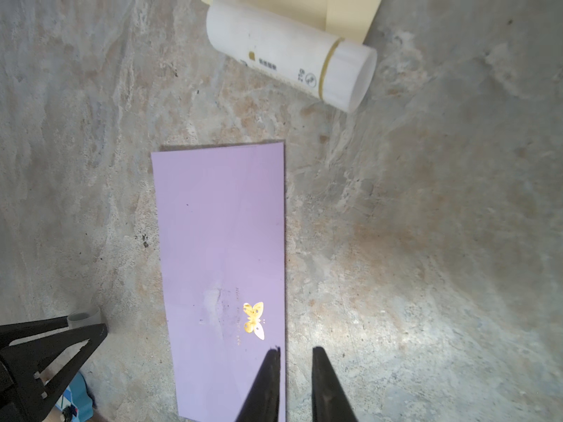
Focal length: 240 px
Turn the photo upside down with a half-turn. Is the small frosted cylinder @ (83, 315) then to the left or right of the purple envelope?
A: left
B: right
B
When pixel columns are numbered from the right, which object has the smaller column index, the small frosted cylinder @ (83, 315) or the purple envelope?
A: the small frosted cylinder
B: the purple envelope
B
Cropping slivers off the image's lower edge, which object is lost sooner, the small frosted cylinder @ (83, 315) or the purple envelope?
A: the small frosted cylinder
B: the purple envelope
A
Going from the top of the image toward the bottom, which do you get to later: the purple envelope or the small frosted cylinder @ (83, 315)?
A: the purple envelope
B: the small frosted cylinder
B
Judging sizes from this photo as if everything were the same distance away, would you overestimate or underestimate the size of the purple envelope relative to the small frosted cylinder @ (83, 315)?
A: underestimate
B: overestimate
B
